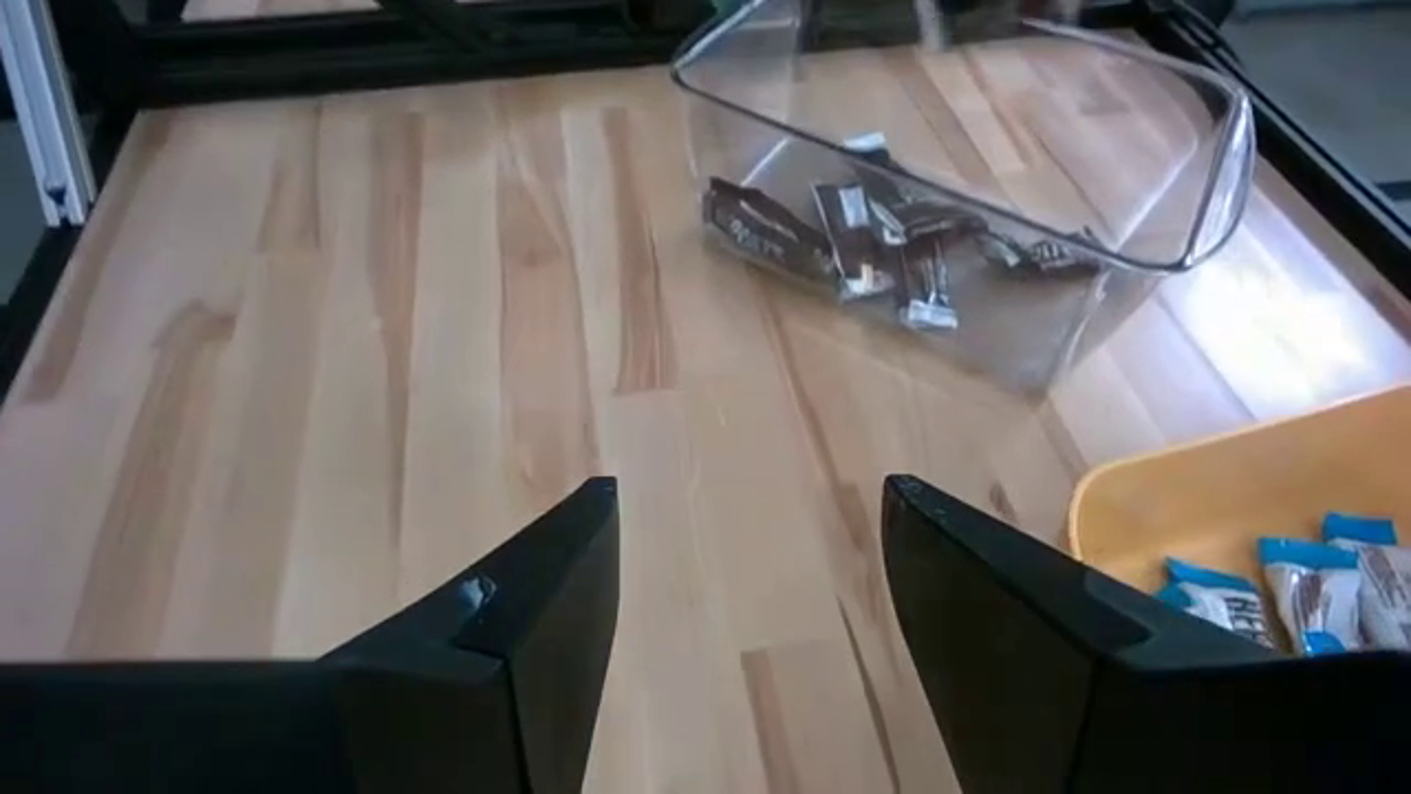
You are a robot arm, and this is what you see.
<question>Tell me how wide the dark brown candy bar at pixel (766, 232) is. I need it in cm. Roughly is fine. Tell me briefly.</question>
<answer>Maybe 3 centimetres.</answer>
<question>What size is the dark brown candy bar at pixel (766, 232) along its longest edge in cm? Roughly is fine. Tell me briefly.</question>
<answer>About 8 centimetres.</answer>
